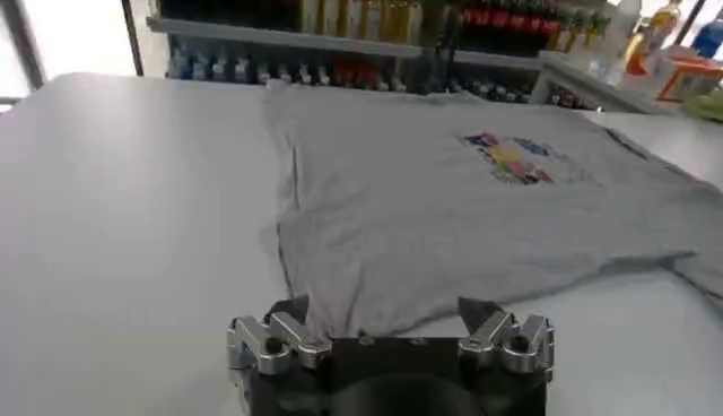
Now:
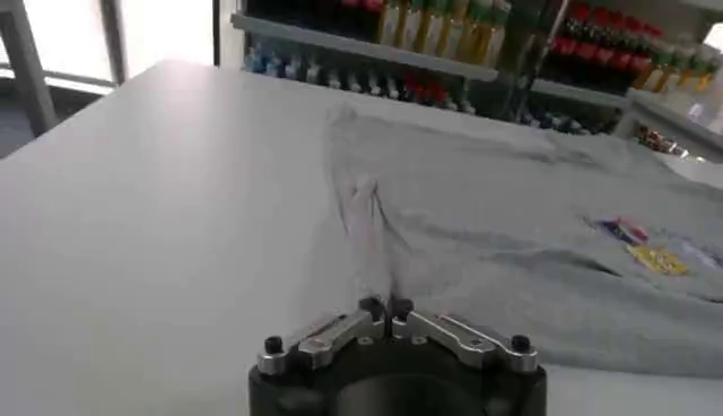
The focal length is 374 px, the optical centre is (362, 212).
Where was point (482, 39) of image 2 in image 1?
[402, 17]
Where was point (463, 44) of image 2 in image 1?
[384, 25]
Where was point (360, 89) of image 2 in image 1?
[291, 79]
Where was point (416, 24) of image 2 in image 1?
[335, 10]
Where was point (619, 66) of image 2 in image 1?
[531, 30]
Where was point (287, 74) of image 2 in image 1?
[215, 73]
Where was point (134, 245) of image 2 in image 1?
[38, 244]
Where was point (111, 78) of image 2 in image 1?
[31, 96]
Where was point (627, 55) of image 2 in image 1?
[537, 20]
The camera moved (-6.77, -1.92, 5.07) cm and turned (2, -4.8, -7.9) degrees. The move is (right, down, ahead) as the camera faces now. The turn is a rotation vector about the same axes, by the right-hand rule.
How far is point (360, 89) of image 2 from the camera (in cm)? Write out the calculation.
Match in image 1: (291, 79)
Lens distortion: small
With the camera's turn undone = (291, 79) rotated by (-2, 4.8, 7.9) degrees = (341, 89)
Shift in x = 341 - 360 = -19 px
Pixels from centre = 341 - 362 = -21 px
Depth = (focal length * move right - pixels from centre * move ahead) / shift = (374 * (-6.77) - (-21) * 5.07) / (-19) = (-2531.98 - (-106.47)) / (-19) = -2425.51 / (-19) = 127.7 cm
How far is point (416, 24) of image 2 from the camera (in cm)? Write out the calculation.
Match in image 1: (335, 10)
Lens distortion: small
With the camera's turn undone = (335, 10) rotated by (-2, 4.8, 7.9) degrees = (393, 27)
Shift in x = 393 - 416 = -23 px
Pixels from centre = 393 - 362 = 31 px
Depth = (focal length * move right - pixels from centre * move ahead) / shift = (374 * (-6.77) - 31 * 5.07) / (-23) = (-2531.98 - 157.17) / (-23) = -2689.15 / (-23) = 116.9 cm
